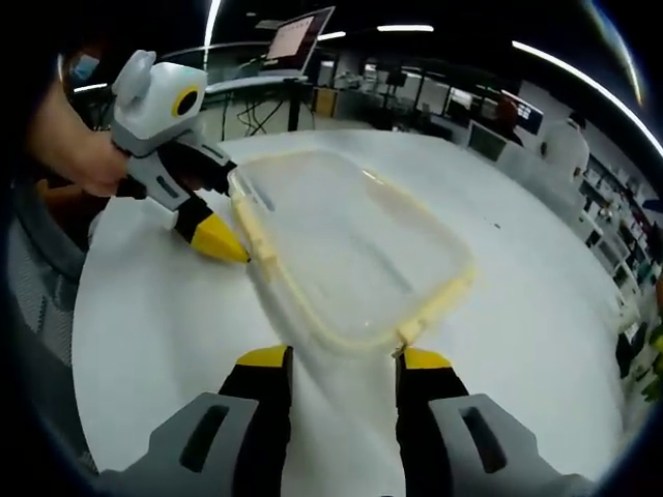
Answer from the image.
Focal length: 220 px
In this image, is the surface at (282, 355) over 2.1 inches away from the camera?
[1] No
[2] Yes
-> 2
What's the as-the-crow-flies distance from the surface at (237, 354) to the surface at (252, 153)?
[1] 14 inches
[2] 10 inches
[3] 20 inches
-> 1
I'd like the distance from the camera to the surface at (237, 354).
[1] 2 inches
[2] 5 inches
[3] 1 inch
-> 2
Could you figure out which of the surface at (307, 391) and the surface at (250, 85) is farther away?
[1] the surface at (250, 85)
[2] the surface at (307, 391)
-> 1
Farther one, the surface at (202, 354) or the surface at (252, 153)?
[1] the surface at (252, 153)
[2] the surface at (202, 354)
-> 1
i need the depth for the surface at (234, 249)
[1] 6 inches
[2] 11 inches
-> 1
